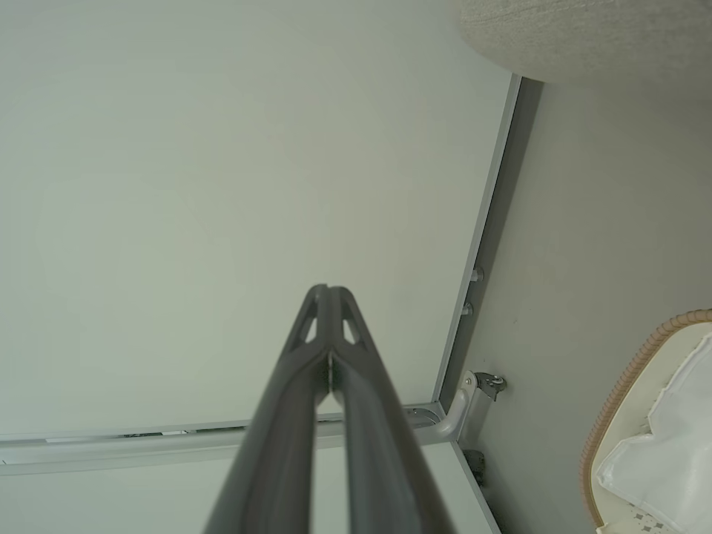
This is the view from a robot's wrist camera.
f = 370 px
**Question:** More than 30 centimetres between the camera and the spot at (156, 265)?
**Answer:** Yep

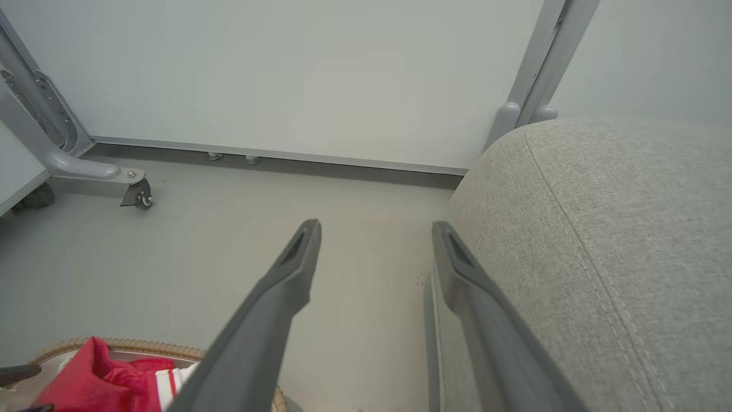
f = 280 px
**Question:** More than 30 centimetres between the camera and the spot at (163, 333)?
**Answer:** Yep

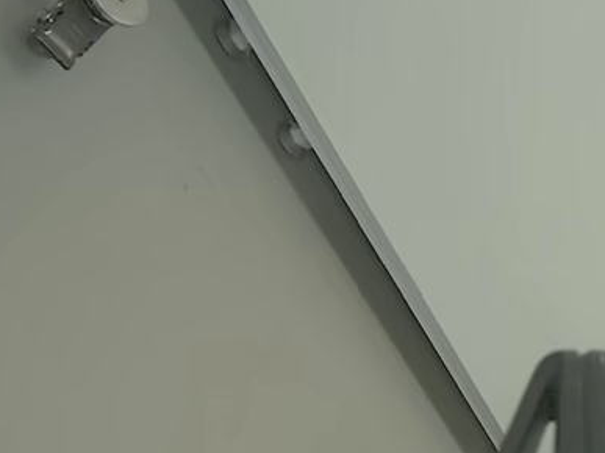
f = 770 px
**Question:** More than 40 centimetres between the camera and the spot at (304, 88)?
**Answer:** Yep

